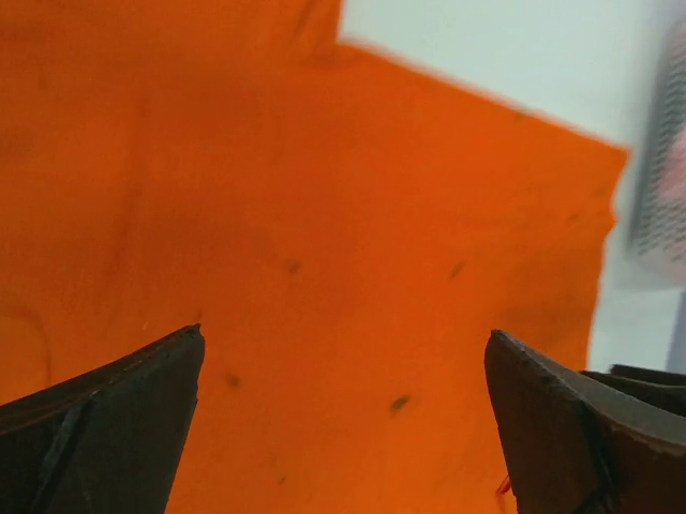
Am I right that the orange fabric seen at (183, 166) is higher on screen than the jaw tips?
yes

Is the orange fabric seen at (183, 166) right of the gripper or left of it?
left

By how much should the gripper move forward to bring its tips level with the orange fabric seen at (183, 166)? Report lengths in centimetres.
12.6 cm

